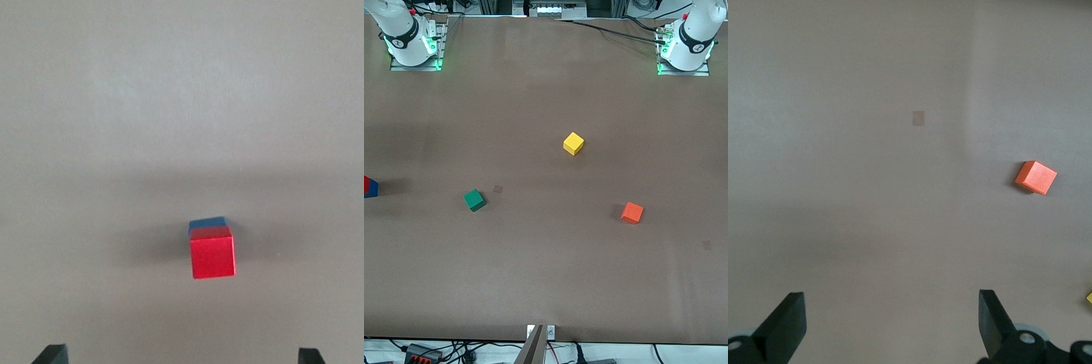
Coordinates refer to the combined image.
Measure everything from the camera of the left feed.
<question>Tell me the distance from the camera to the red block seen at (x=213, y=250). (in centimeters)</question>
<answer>44.6 centimetres</answer>
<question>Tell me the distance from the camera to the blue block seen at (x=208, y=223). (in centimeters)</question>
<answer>51.1 centimetres</answer>
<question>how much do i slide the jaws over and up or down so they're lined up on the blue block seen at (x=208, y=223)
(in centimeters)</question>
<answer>0.9 centimetres right, then 0.6 centimetres up</answer>
